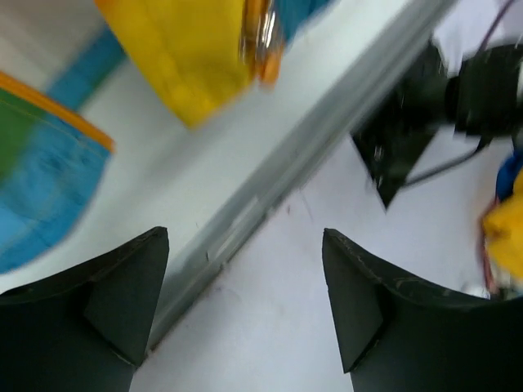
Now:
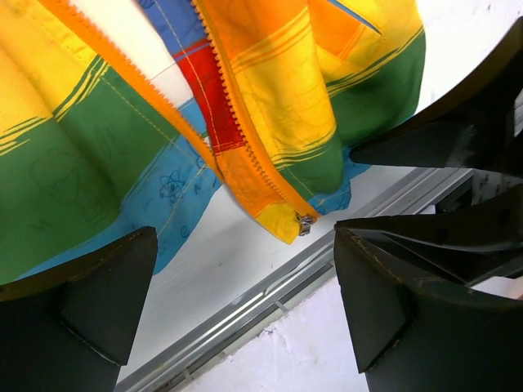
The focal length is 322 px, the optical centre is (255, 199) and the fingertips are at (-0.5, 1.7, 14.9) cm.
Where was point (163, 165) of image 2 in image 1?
[38, 142]
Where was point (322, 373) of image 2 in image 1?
[294, 323]
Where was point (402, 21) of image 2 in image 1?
out of view
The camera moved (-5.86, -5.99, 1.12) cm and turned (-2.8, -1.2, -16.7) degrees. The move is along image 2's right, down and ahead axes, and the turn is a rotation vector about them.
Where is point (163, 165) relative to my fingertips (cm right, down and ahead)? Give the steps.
In image 1: (38, 142)
Lens distortion: small
Corrected for the turn = (38, 142) rotated by (2.8, 1.2, 16.7) degrees = (72, 67)
Shift in y = 67 - 165 = -98 px
Pixels from centre = 67 - 199 = -132 px
Depth = (focal length * move down - pixels from centre * move ahead) / shift = (322 * (-5.99) - (-132) * 1.12) / (-98) = (-1928.78 - (-147.84)) / (-98) = -1780.94 / (-98) = 18.2 cm
Right of the camera = (x - centre x) * depth / focal length = (163 - 255) * 18.2 / 322 = -5.2 cm
Down from the camera = (y - centre y) * depth / focal length = (165 - 199) * 18.2 / 322 = -1.9 cm
From the fingertips = (right, down, depth) - fingertips = (-5.2, -1.9, 18.2) - (-0.5, 1.7, 14.9) = (-4.7, -3.6, 3.3) cm
Between the fingers? no
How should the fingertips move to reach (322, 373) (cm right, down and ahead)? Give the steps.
In image 1: (294, 323)
Lens distortion: small
Corrected for the turn = (294, 323) rotated by (2.8, 1.2, 16.7) degrees = (266, 312)
Shift in y = 312 - 373 = -61 px
Pixels from centre = 312 - 199 = 113 px
Depth = (focal length * move down - pixels from centre * move ahead) / shift = (322 * (-5.99) - 113 * 1.12) / (-61) = (-1928.78 - 126.56) / (-61) = -2055.34 / (-61) = 33.7 cm
Right of the camera ~ 7.1 cm
Down from the camera ~ 18.4 cm
From the fingertips = (right, down, depth) - fingertips = (7.1, 18.4, 33.7) - (-0.5, 1.7, 14.9) = (7.6, 16.7, 18.8) cm
Between the fingers? no
